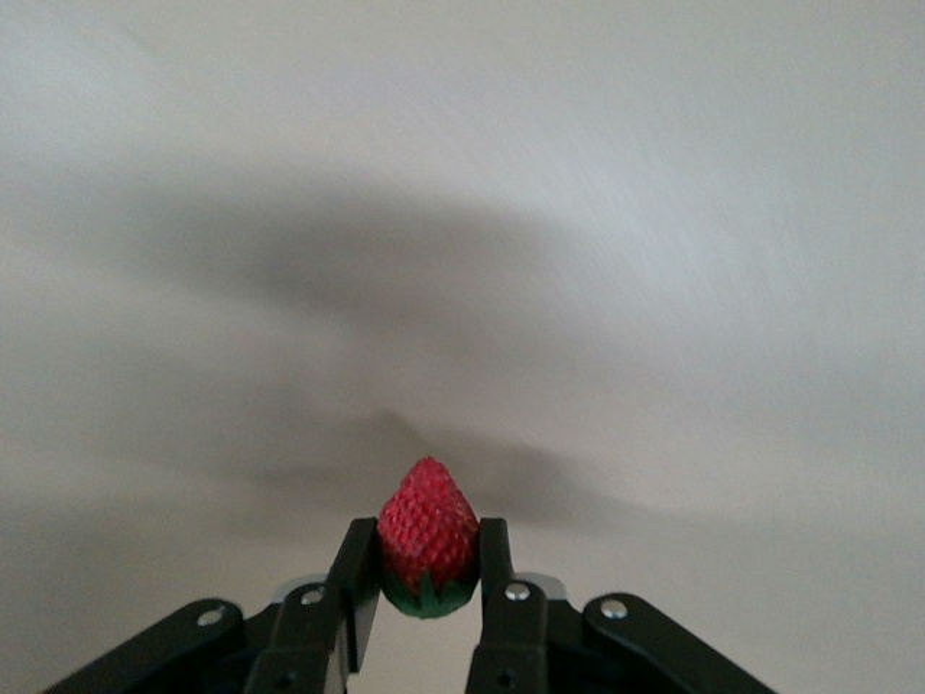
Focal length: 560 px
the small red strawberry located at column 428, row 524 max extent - 40 millimetres.
